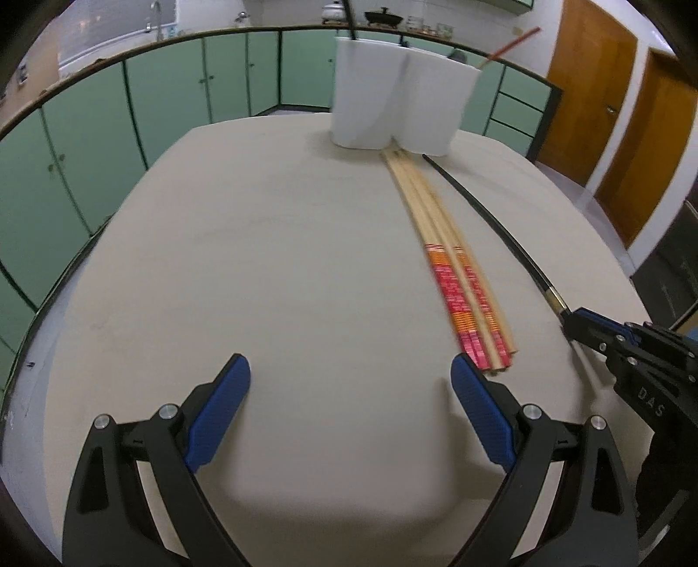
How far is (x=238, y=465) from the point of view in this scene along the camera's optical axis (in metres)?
0.09

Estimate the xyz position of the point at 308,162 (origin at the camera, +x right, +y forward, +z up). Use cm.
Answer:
(-4.1, 23.7, 11.9)

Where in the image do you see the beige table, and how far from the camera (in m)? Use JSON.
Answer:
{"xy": [261, 261], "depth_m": 0.156}

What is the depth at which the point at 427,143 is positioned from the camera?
265 millimetres

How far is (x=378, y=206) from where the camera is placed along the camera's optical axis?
0.20 m

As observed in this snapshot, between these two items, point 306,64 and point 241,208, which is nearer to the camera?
point 241,208

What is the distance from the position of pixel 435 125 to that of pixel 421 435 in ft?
0.94

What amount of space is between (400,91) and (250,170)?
0.544 feet

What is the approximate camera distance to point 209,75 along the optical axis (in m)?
0.99

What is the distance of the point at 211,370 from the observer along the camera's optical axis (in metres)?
0.11

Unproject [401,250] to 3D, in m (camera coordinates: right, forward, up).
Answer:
(0.033, 0.172, 0.023)

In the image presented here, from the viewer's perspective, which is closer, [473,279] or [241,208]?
[473,279]

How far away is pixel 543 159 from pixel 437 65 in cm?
270.5

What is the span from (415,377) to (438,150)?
0.26 meters

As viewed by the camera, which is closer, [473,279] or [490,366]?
[490,366]

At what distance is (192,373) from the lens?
11.0 cm

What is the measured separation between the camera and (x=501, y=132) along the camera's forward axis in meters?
1.50

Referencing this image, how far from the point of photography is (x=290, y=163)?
23.2cm
